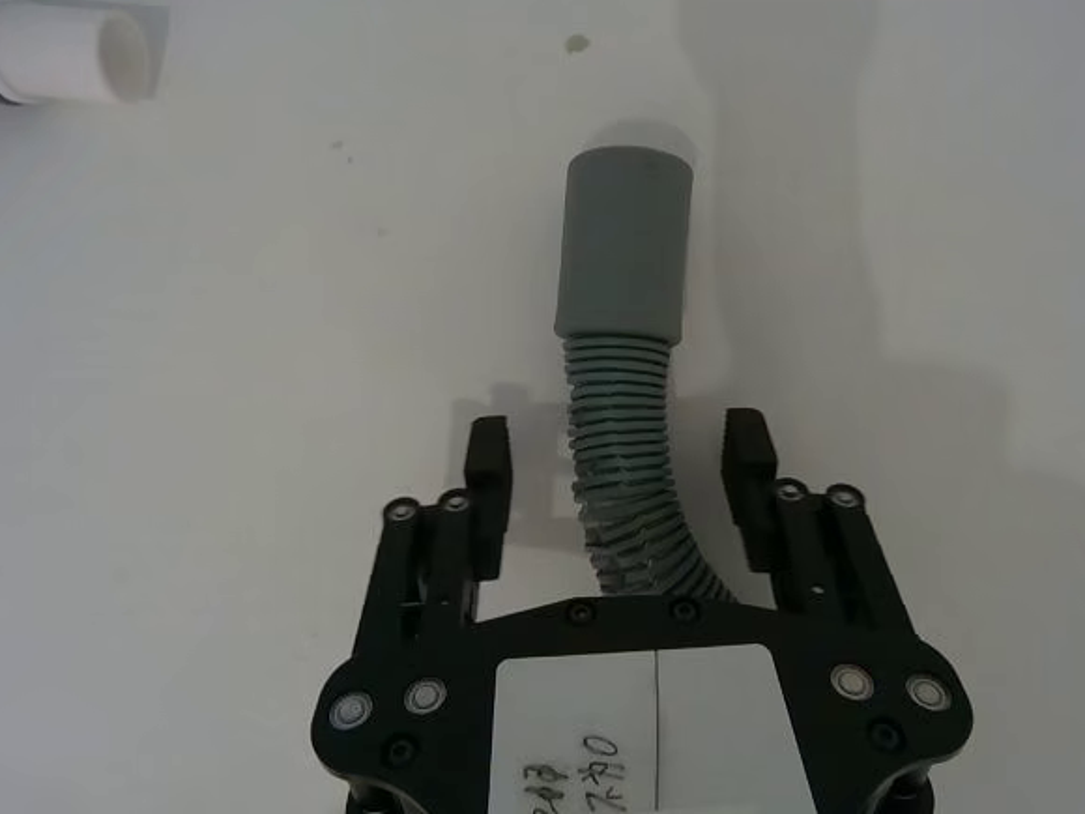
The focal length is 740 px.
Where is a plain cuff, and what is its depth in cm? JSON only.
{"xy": [625, 244], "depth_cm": 13.9}
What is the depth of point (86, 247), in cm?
17.8
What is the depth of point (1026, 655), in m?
0.152
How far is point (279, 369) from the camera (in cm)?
17.2
